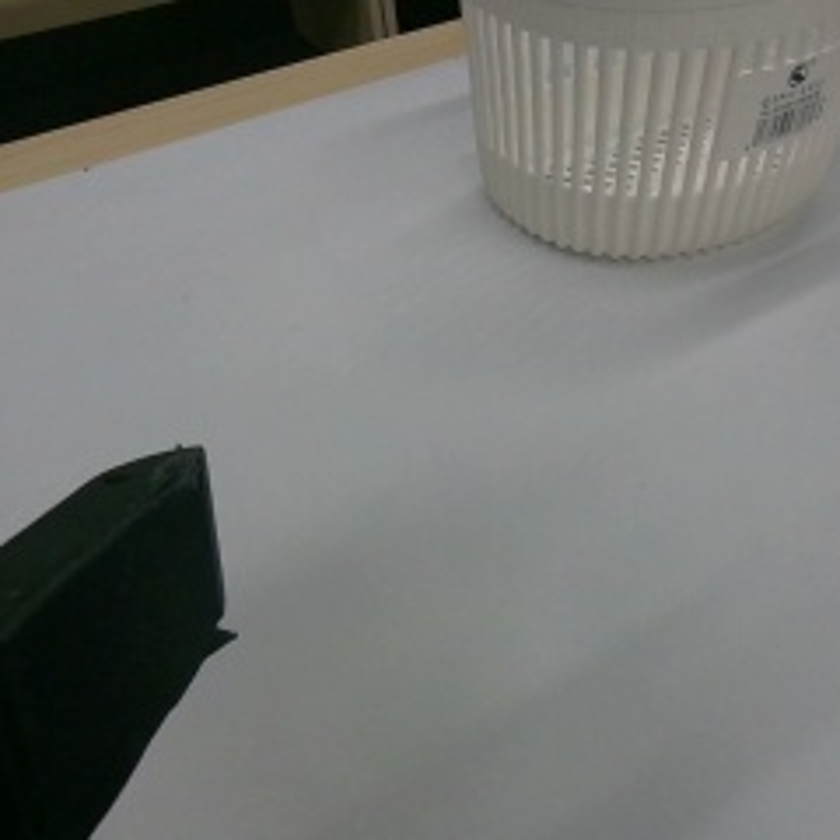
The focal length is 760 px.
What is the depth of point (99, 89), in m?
1.849
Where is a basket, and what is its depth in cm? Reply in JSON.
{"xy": [656, 134], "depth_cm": 24.8}
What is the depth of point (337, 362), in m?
0.262
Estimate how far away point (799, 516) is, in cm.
21.5
